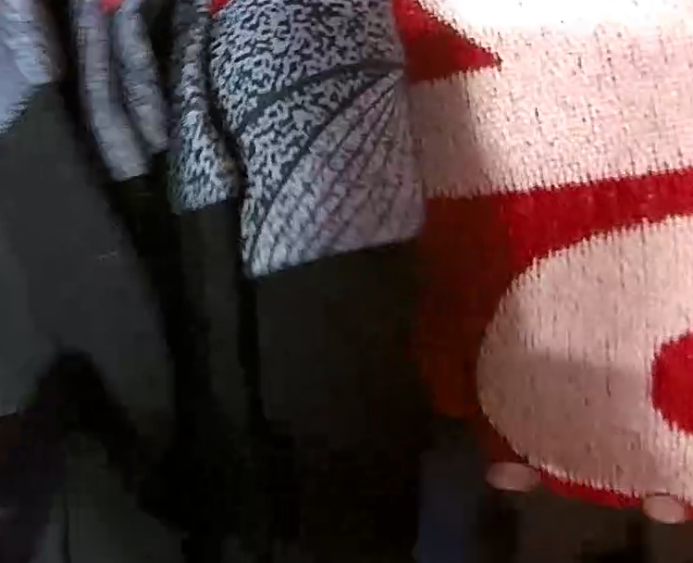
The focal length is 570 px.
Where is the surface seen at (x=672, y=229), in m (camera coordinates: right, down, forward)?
(0.063, -0.008, 0.096)

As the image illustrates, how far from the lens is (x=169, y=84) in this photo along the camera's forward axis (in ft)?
0.317

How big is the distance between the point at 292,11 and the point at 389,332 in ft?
0.186

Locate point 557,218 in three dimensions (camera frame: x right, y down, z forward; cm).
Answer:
(4.3, -1.1, 10.9)

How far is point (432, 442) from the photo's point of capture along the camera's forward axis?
10.0cm

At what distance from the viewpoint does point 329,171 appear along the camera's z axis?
9.0cm

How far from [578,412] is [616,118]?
5.8 cm

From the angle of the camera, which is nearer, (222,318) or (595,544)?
(595,544)

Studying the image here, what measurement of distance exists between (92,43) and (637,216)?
0.108 m

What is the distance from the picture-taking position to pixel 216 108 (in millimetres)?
95

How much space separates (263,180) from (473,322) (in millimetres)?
56

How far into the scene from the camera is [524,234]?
11.3 cm

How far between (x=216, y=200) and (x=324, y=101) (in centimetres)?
2.5

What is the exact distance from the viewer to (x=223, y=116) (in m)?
0.095

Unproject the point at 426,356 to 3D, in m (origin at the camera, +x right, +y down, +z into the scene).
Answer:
(0.018, 0.017, 0.127)

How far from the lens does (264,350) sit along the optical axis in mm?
97

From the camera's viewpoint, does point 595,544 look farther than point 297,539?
No

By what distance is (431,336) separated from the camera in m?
0.126

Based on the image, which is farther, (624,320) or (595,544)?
(624,320)

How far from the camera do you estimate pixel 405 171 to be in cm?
9.5

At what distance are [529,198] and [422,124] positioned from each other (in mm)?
29
